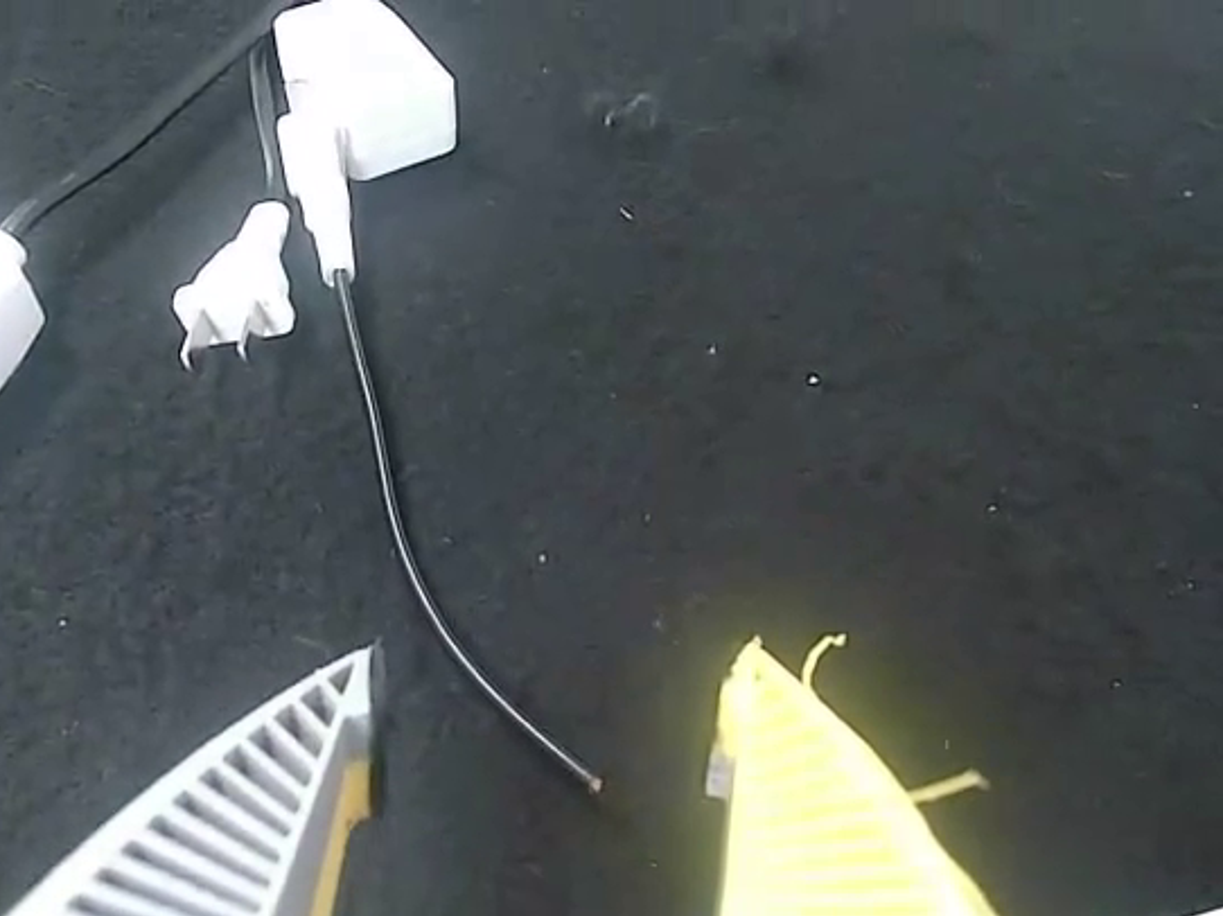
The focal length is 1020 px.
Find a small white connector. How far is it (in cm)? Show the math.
Pixel: (238, 294)
Edges: (180, 288), (288, 281)
Apparent size = √((288 − 180)² + (288 − 281)²) = 108 px
Actual size ≈ 2.3 cm
Depth = focal length × actual size ÷ apparent size = 1020 × 2.3 ÷ 108 = 21.7 cm
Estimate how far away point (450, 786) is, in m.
0.18
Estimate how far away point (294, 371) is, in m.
0.23
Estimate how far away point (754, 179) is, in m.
0.26
